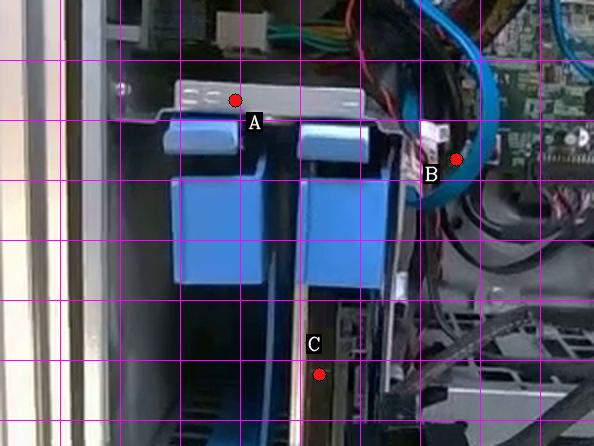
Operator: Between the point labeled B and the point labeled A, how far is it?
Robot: 103 mm.
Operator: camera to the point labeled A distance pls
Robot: 184 mm.
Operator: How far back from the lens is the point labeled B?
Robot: 261 mm.
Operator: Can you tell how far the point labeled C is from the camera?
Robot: 200 mm.
